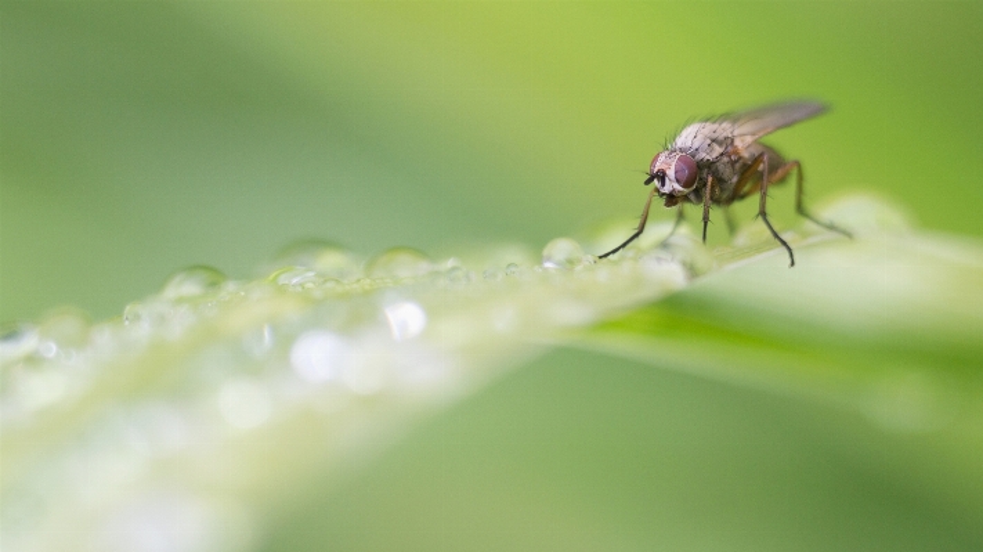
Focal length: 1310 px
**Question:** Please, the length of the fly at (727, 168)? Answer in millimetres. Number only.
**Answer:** 10

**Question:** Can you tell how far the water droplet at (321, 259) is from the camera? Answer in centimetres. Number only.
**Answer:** 3.6

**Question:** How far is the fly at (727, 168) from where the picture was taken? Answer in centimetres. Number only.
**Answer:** 5.0

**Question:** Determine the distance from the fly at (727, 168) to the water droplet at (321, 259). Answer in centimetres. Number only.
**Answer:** 1.9

